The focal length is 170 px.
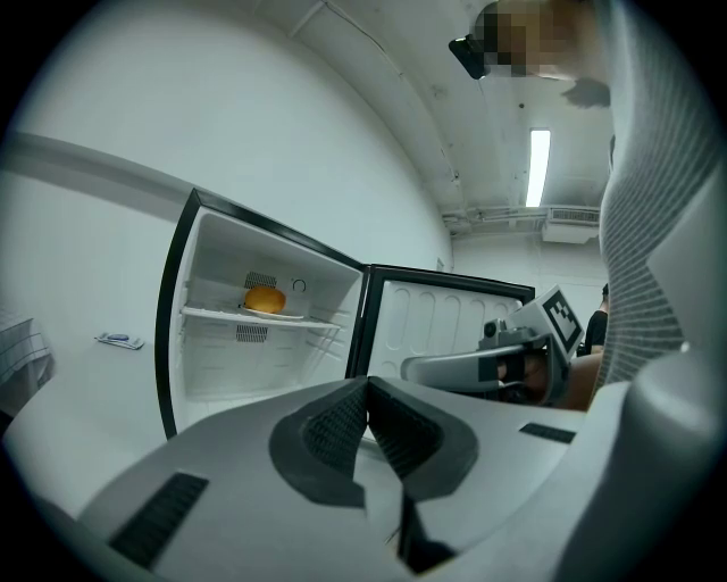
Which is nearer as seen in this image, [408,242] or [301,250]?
[301,250]

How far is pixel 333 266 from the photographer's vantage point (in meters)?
0.404

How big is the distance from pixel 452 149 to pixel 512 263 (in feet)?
7.380

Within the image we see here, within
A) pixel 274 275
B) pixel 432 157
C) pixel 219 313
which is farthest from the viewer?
pixel 432 157

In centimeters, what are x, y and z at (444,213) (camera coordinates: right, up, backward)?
(142.0, 139.9, -273.4)

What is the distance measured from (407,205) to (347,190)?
972 mm

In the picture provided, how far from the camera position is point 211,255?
328 millimetres

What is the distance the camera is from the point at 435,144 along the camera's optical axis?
155.8 cm

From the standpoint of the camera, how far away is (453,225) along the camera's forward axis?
300.9 centimetres

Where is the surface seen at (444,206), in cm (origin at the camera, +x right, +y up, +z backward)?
(135.5, 145.0, -258.2)

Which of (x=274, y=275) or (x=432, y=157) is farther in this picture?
(x=432, y=157)

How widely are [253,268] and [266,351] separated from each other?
0.247 metres

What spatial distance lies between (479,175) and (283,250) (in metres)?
2.911

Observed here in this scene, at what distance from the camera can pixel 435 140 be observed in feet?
4.700

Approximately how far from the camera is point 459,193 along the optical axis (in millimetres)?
2160

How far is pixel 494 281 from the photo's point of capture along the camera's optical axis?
0.349 meters

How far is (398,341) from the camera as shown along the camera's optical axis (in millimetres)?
395
